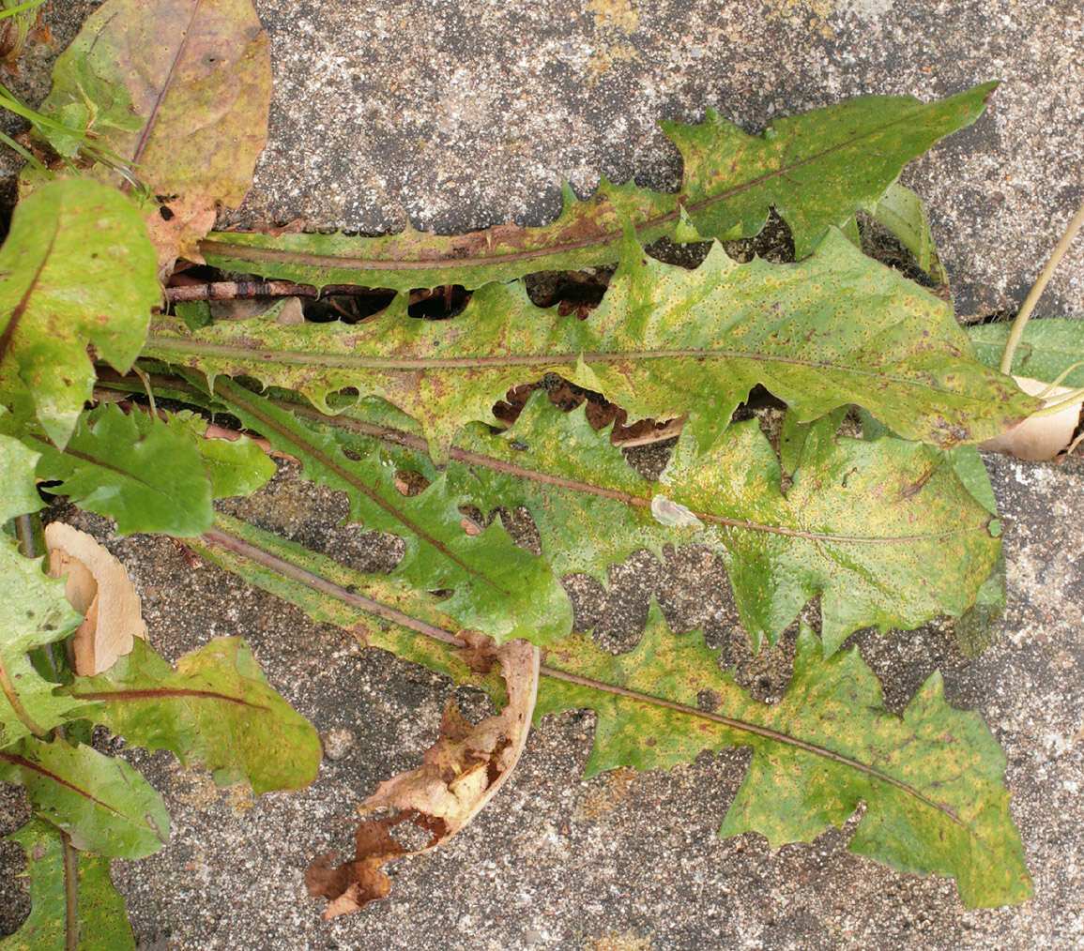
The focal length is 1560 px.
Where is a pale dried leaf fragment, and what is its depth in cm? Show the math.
Location: (437, 783)
Endpoints: (324, 917), (537, 649)
Size in pixels = sqrt((537 - 324)^2 + (917 - 649)^2) = 342 px
Real size: about 6.2 cm
Distance from the camera = focal length * real size / size in pixels = 1560 * 6.2 / 342 = 28.3 cm
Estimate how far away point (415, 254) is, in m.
0.285
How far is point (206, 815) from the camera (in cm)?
29.2
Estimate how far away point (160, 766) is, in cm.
29.2
